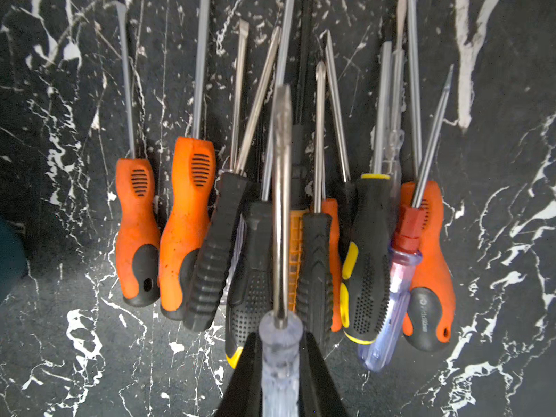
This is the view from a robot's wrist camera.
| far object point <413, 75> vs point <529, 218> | point <529, 218> |
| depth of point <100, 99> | 13 cm |
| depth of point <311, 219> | 12 cm |
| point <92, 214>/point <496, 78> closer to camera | point <496, 78> |
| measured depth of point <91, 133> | 14 cm |
